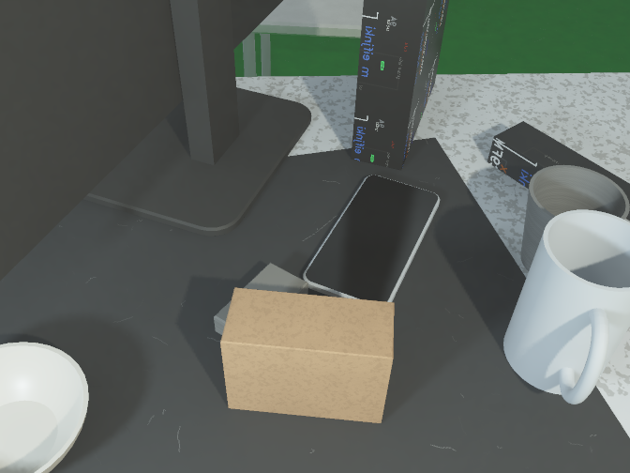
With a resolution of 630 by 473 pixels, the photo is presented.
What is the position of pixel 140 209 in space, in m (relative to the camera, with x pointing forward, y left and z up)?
(0.578, 0.155, 0.024)

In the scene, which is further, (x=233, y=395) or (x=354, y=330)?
(x=233, y=395)

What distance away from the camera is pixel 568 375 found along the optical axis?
0.436 meters

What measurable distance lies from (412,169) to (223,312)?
0.262 meters

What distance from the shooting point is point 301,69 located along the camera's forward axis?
2.183m

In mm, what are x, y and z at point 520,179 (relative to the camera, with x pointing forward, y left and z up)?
(631, -202, 56)

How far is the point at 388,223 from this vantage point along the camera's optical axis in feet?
1.886

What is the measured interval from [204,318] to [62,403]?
0.383 ft

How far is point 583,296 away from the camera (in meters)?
0.393

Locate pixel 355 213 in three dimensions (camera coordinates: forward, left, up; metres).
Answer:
(0.584, -0.037, 0.021)

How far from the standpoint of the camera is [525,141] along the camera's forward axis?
2.064 feet

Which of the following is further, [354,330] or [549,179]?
[549,179]

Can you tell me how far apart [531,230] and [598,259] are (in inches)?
2.84

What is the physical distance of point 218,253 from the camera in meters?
0.554

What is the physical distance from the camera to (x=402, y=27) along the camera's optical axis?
0.543 metres

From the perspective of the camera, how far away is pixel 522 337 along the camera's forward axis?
454mm

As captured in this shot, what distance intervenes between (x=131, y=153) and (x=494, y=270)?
1.180ft

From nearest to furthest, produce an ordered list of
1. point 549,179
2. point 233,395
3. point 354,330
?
point 354,330, point 233,395, point 549,179

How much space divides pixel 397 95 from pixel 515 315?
0.765ft

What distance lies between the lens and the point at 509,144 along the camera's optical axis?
625 millimetres

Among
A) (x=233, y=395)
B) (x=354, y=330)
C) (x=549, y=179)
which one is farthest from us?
(x=549, y=179)

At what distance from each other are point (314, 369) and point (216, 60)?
301 mm
